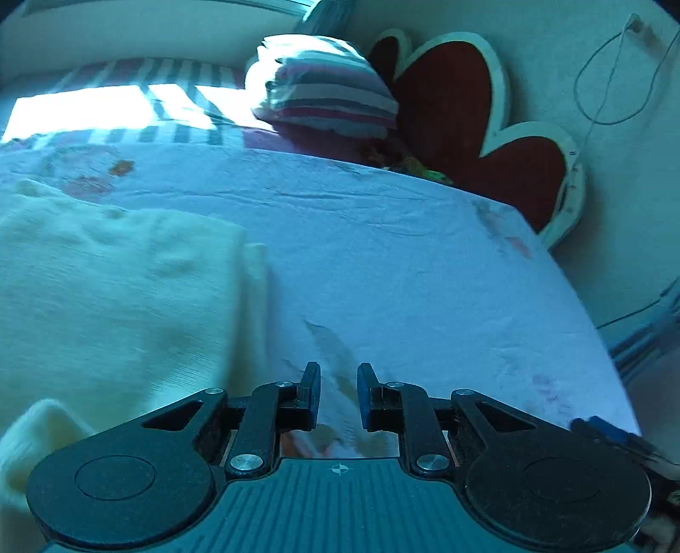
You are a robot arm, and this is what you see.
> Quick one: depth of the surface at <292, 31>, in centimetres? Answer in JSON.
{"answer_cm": 120.3}
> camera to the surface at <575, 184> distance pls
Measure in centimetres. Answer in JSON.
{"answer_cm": 66.4}
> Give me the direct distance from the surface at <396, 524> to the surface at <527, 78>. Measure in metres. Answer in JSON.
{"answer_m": 1.240}
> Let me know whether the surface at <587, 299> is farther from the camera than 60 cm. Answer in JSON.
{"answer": true}
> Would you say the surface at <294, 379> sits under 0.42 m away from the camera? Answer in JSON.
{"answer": true}
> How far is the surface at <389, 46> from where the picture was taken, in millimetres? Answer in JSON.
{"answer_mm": 1241}
